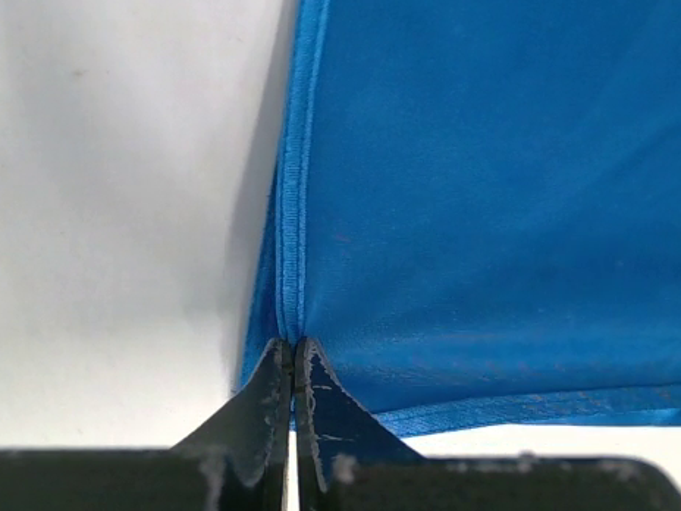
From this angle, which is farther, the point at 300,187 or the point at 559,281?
the point at 559,281

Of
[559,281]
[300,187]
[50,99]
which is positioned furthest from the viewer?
[559,281]

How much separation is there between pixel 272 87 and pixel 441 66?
4.6 cm

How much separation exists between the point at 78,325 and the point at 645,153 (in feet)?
0.582

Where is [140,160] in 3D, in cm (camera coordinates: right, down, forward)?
(-5.1, -2.4, 14.3)

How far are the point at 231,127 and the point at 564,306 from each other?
12.3 cm

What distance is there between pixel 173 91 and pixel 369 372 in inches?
3.87

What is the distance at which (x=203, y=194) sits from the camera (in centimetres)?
15.2

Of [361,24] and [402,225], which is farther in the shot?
[402,225]

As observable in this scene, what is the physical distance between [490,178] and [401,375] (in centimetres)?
6.6

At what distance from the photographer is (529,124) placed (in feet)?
0.561

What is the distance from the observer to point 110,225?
14.6 cm

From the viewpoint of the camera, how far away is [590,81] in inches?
6.77

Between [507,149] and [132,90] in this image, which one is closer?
[132,90]

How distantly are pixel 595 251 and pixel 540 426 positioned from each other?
0.071 meters

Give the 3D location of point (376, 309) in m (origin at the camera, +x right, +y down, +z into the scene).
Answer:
(0.011, 0.016, 0.173)

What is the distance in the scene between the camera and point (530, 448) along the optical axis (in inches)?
8.79

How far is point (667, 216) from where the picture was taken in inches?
7.73

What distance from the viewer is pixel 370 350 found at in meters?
0.175

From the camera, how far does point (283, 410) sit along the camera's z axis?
0.096 meters

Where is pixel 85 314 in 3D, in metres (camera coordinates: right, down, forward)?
(-0.070, 0.016, 0.152)

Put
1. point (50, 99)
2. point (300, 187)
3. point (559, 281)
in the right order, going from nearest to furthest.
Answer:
point (50, 99) < point (300, 187) < point (559, 281)

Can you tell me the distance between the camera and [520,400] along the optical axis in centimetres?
20.3
